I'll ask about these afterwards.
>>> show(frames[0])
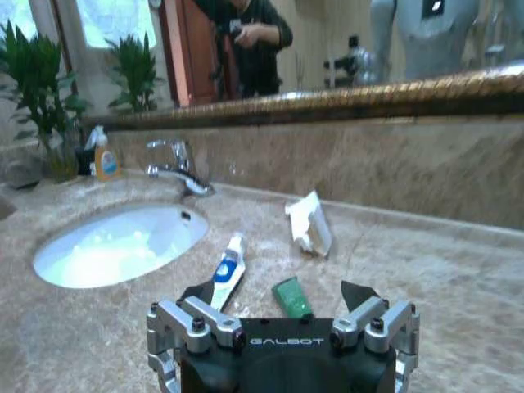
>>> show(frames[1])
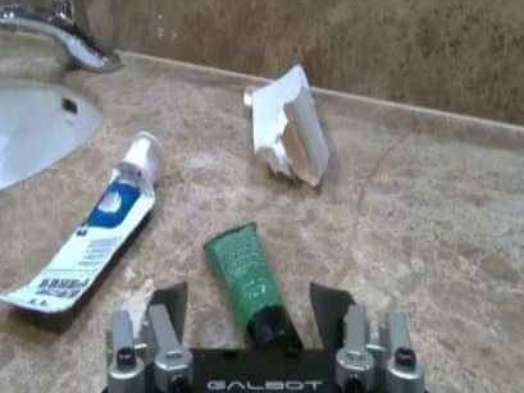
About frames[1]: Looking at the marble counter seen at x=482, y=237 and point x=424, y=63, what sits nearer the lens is the marble counter seen at x=482, y=237.
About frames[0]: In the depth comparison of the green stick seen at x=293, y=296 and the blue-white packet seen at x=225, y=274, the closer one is the green stick.
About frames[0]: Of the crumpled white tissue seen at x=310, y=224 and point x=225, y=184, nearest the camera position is the crumpled white tissue seen at x=310, y=224.
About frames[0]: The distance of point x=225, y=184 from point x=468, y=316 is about 61.4 cm.
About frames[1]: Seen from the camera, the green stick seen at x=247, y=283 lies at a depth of 22.3 cm.
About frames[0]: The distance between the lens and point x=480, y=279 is 32.8 cm.
